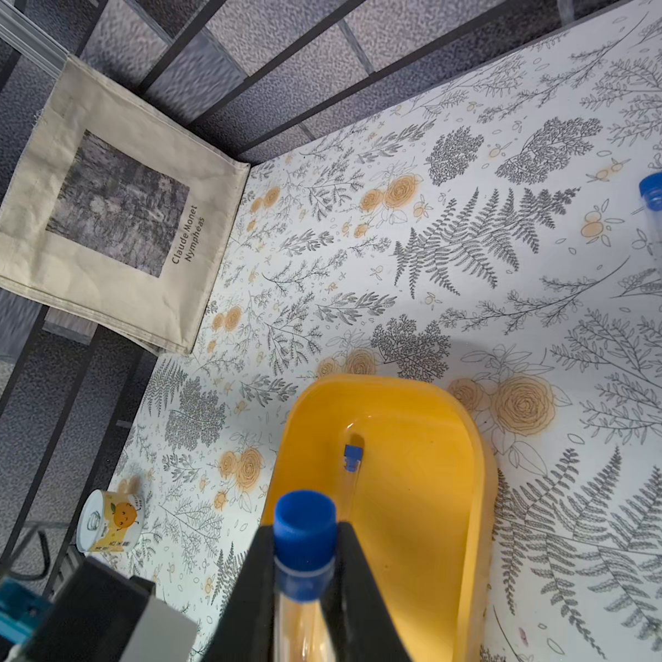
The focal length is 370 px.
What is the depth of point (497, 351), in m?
0.285
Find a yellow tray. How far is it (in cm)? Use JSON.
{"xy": [421, 511], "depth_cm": 27.9}
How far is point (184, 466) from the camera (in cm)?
51.4
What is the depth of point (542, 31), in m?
0.379
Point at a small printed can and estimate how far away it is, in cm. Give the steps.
Position in the image: (112, 513)
Edge pixels: (79, 520), (141, 524)
Apparent size = √((141 − 79)² + (524 − 520)²) = 62 px
Actual size ≈ 8.7 cm
Distance = focal length × actual size / apparent size = 370 × 8.7 / 62 = 51.9 cm
